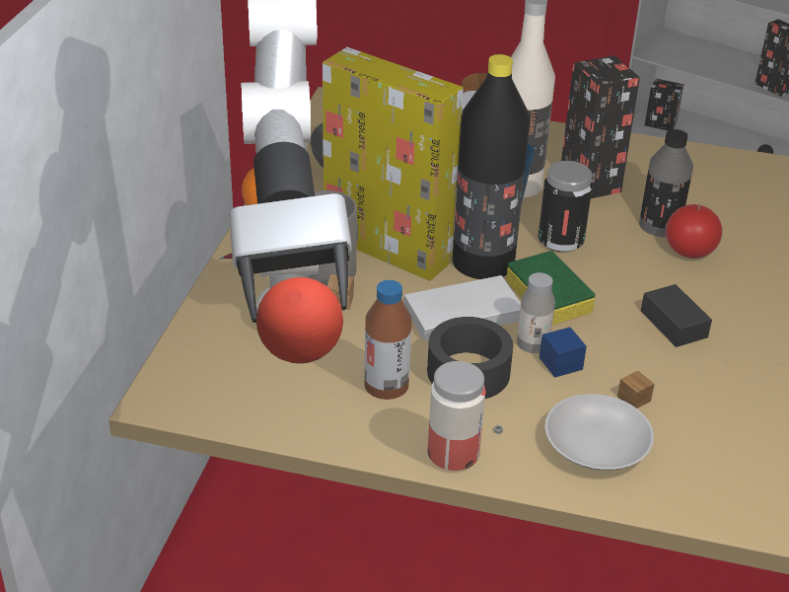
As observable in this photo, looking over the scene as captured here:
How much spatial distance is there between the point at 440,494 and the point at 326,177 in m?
0.52

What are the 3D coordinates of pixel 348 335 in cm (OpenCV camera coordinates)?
(-5.9, 5.2, 164.6)

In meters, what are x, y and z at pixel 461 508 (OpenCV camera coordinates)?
(0.127, 0.404, 2.423)

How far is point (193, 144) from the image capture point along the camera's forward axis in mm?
2124

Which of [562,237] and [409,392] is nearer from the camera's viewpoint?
[409,392]

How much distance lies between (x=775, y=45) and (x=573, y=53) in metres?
0.83

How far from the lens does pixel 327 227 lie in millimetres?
1255

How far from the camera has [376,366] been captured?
4.999ft

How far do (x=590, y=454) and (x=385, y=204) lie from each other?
45.6cm

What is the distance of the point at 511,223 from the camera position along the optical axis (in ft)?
5.59

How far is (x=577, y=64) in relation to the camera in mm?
1837

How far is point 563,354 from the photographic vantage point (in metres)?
1.57

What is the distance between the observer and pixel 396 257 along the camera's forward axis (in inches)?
69.11

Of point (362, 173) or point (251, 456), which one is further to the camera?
point (362, 173)

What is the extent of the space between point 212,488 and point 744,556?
1.29 meters

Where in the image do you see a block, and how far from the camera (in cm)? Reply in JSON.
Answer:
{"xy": [676, 315], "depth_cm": 164.5}

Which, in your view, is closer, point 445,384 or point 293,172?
point 293,172

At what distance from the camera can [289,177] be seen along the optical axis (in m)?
1.28
